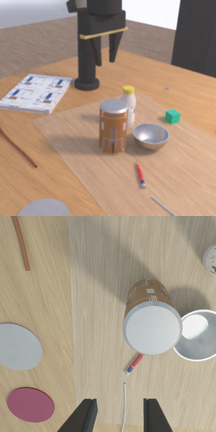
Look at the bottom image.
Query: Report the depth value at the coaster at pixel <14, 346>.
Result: roughly 38.9 cm
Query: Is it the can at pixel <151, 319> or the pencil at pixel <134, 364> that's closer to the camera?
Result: the can
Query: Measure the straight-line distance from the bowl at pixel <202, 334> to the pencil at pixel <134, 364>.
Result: roughly 13.3 cm
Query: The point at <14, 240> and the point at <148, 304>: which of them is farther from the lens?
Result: the point at <14, 240>
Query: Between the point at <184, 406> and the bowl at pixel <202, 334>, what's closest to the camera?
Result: the bowl at pixel <202, 334>
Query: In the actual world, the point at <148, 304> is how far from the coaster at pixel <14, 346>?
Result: roughly 28.7 cm
